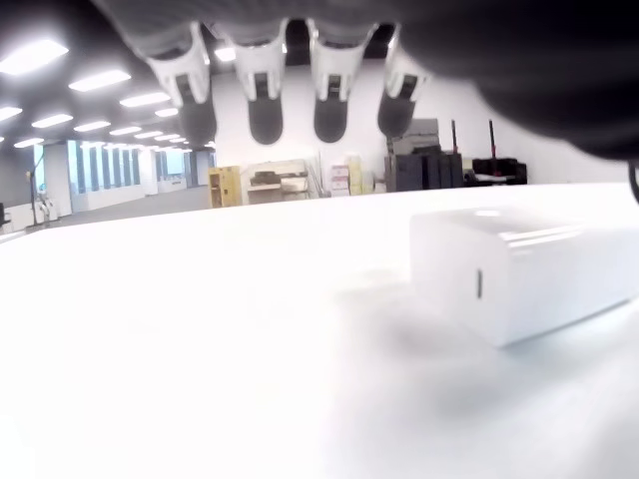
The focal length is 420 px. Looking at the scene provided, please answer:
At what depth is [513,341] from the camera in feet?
0.253

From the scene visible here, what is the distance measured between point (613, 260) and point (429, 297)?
52 millimetres

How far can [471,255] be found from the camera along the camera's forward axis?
3.36 inches

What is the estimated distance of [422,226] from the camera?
0.106m

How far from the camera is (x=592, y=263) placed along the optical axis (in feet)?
0.261

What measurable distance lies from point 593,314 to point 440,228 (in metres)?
0.047

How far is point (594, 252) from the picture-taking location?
0.259 ft

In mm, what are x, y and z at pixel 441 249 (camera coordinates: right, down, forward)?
(30, 2, 98)

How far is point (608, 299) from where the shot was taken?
0.276ft

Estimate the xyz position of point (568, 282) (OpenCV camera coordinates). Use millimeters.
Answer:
(55, 9, 78)

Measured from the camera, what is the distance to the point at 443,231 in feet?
0.313

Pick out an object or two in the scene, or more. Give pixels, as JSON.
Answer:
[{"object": "charger", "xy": [519, 275]}]

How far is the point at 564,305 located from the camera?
0.079 m
